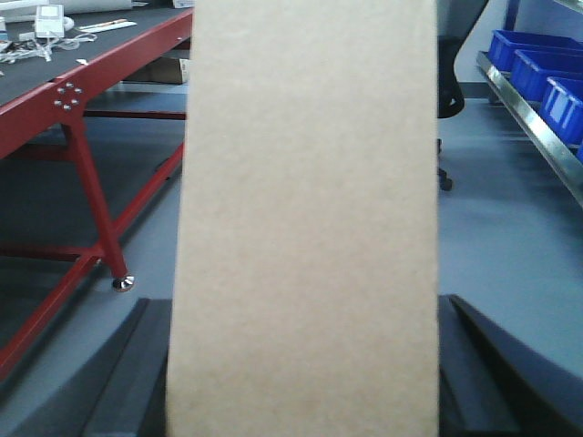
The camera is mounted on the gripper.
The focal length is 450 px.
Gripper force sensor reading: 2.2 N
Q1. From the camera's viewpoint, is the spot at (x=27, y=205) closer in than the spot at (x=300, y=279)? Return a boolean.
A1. false

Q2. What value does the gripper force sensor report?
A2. It reports 2.2 N.

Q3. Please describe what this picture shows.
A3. A large, plain tan object resembling a cardboard box stands upright between two dark gripper fingers, with furniture and storage containers visible in the room behind it.

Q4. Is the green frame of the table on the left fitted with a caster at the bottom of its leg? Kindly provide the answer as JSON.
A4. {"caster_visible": true, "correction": "The frame of the table is red, not green."}

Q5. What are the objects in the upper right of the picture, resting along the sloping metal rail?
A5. They are blue plastic bins.

